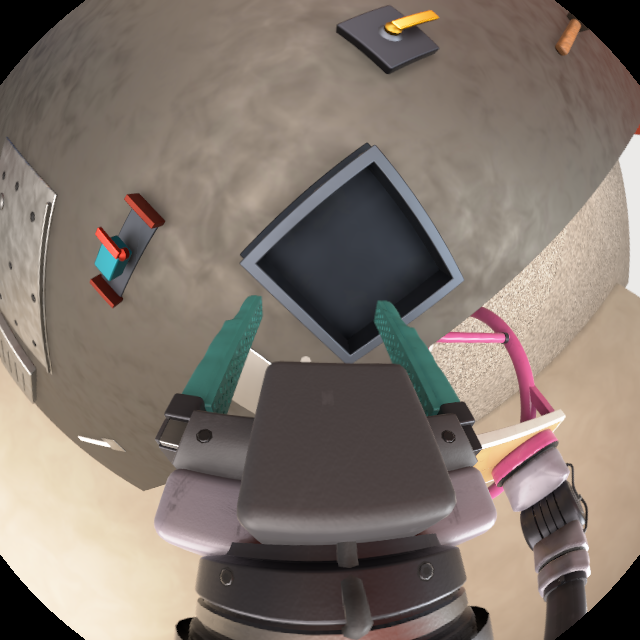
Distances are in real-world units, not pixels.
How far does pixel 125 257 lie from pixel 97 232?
2.20 inches

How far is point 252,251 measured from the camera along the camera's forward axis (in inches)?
9.83

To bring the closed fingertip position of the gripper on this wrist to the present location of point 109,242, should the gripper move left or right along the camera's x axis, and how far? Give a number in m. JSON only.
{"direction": "left", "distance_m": 0.252}

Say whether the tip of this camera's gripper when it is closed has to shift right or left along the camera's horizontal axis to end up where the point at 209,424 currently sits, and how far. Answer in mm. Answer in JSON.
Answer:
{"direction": "left", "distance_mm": 30}

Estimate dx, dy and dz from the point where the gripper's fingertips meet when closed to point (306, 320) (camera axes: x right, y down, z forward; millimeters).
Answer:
(-16, 9, 124)

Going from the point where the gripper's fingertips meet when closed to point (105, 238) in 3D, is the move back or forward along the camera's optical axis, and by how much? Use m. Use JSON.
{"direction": "forward", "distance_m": 0.025}

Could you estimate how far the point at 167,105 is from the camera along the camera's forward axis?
0.593 ft

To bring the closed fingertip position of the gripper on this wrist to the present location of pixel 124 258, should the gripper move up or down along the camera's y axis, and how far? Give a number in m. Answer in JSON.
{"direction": "up", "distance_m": 0.066}

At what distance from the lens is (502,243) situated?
0.936 ft

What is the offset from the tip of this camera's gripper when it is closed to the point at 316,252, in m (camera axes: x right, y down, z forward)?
(-0.004, -0.078, 0.128)

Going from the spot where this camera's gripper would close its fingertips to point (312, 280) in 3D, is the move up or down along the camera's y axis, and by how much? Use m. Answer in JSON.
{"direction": "up", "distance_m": 0.044}

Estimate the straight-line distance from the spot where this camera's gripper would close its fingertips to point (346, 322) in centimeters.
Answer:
18.2

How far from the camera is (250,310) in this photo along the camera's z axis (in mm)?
141

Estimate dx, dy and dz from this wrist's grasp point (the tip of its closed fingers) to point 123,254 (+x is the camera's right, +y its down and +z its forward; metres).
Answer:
(-0.236, -0.071, 0.043)

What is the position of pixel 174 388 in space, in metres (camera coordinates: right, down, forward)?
(-0.299, 0.141, 0.414)

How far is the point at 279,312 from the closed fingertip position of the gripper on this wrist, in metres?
0.178

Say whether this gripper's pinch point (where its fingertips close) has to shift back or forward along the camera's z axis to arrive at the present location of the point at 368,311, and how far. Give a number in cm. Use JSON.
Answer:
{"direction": "forward", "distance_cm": 17.0}

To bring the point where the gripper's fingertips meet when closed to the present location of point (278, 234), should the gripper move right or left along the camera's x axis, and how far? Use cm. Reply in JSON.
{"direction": "left", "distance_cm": 4.4}
